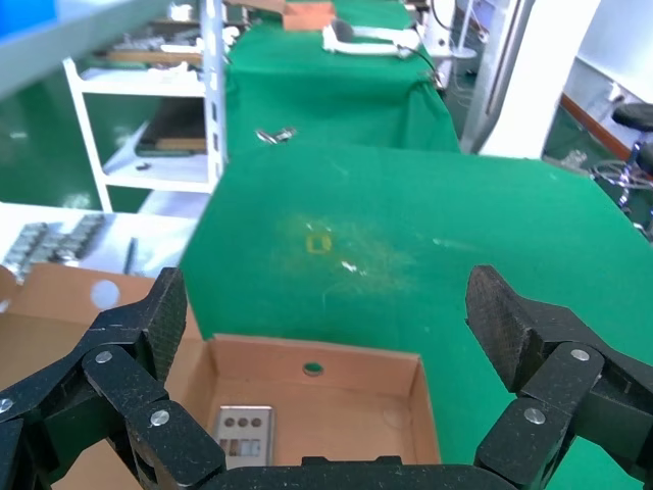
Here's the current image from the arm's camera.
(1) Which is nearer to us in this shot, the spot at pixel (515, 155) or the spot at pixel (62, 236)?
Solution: spot at pixel (62, 236)
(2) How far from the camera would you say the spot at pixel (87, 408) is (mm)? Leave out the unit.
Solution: 95
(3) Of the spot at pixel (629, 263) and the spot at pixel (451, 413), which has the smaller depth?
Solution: spot at pixel (451, 413)
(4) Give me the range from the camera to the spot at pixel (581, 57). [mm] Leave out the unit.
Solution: 3303
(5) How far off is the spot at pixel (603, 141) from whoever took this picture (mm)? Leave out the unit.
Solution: 2988
